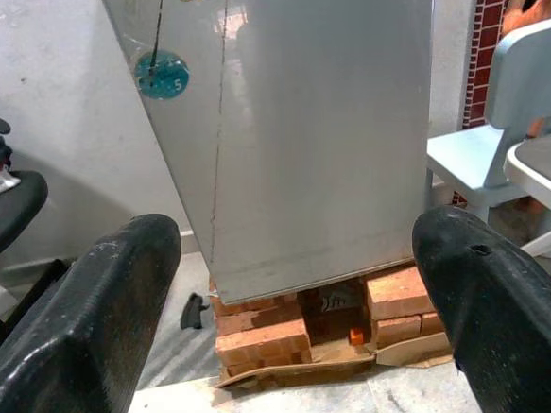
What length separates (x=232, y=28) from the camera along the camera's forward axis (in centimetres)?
54.8

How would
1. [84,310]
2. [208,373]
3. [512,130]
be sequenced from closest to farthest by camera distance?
[84,310] < [512,130] < [208,373]

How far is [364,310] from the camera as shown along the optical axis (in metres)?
0.959

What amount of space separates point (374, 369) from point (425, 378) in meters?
0.114

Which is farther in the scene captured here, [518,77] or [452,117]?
[452,117]

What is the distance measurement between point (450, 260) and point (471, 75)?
117.2 cm

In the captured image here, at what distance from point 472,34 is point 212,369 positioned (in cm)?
112.1

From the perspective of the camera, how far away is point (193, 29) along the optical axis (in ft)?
1.778

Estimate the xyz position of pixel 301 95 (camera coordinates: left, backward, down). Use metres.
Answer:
(-0.041, -0.618, -0.177)

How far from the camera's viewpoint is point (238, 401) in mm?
905

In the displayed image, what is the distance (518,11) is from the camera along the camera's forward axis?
961mm

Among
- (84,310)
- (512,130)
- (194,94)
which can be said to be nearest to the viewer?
(84,310)

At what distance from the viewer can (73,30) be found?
0.977m

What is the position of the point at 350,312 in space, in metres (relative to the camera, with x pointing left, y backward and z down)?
(-0.204, -1.044, 0.290)

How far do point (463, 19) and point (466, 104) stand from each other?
0.229 meters

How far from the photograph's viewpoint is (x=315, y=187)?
0.719 m

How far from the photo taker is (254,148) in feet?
2.148

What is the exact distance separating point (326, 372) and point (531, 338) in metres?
0.933

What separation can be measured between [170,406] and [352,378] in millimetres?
449

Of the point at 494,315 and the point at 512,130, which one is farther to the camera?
the point at 512,130

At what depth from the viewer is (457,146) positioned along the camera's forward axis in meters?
1.052

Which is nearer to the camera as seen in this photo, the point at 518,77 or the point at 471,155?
the point at 518,77

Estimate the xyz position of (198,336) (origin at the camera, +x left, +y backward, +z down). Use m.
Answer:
(0.221, -1.078, 0.371)
